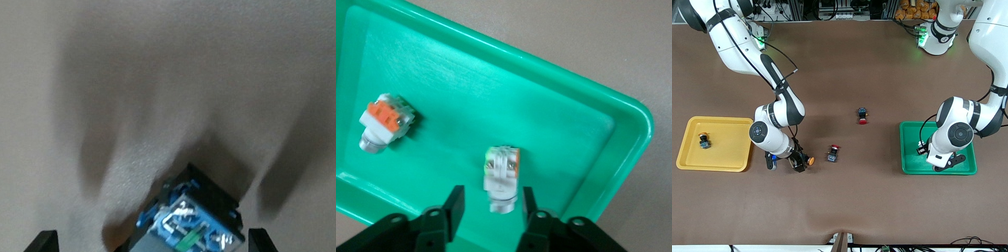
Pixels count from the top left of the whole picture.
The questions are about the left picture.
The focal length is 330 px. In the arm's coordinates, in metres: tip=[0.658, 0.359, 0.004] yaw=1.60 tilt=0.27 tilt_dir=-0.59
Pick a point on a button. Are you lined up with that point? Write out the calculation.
Button: pixel (169, 247)
Going straight down, the gripper lands at: (153, 236)
Gap right in the picture ~ 0.011 m
Gap up in the picture ~ 0.014 m (measured parallel to the ground, though from here the point appears below the landing spot)
Picture right, in the arm's axes = (cos(yaw), sin(yaw)) = (cos(1.60), sin(1.60)) = (-0.029, 1.000)
Picture up, in the arm's axes = (-sin(yaw), cos(yaw)) = (-1.000, -0.029)
Move = gap right * picture right + gap up * picture up = 0.011 * (-0.029, 1.000) + 0.014 * (-1.000, -0.029) = (-0.014, 0.011) m
Target = tip + move = (0.658, 0.359) + (-0.014, 0.011) = (0.644, 0.370) m
Length of the move = sqrt((-0.014)**2 + 0.011**2) = 0.018 m
Lined up (within 0.02 m)? 0.018 < 0.02, so yes
